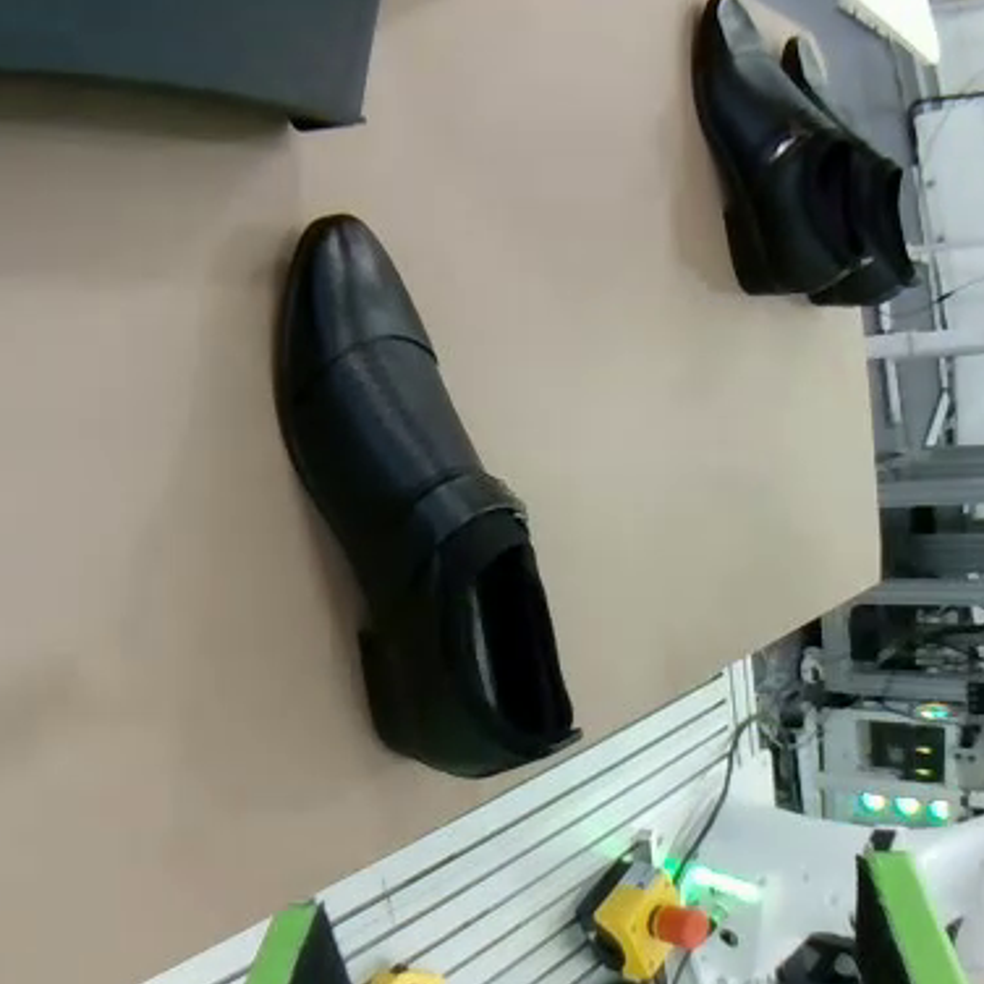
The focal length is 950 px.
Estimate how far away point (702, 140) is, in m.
0.682
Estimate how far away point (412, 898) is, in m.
0.678
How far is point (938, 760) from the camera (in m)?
2.728
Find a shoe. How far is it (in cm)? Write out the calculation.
Pixel: (467, 694)
Opposite edges: (323, 222), (499, 770)
Size in the image = sqrt((499 - 323)^2 + (770 - 222)^2) = 576 px
True size ≈ 26.3 cm
Depth = focal length * true size / size in the image = 950 * 26.3 / 576 = 43.4 cm
